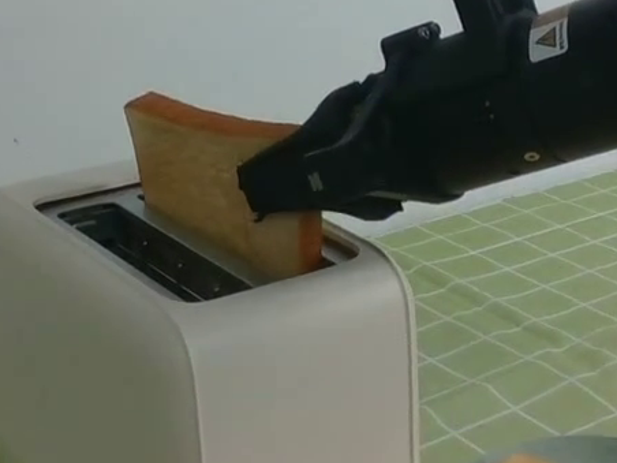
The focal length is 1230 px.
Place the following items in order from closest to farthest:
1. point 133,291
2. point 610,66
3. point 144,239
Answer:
point 610,66 → point 133,291 → point 144,239

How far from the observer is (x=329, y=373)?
20.21 inches

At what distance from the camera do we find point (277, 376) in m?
0.498

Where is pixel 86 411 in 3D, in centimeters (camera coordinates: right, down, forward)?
(-9.9, 8.1, 55.7)

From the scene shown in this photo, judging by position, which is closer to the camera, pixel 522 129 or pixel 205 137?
pixel 522 129

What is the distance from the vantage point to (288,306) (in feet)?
1.648

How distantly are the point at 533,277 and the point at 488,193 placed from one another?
183 mm

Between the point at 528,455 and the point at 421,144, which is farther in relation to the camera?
the point at 528,455

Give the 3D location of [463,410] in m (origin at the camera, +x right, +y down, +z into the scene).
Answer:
(0.097, 0.111, 0.766)

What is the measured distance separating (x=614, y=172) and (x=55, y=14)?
2.092ft

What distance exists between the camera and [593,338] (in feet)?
2.853

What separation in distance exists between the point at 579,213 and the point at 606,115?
70.4cm

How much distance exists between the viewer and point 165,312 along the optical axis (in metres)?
0.497

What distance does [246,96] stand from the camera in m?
0.945

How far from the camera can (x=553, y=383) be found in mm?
804

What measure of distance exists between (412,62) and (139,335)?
156 millimetres

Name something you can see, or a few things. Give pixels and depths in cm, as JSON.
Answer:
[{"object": "toast slice", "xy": [210, 167], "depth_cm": 55.3}]

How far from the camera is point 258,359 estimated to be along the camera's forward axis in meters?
0.492
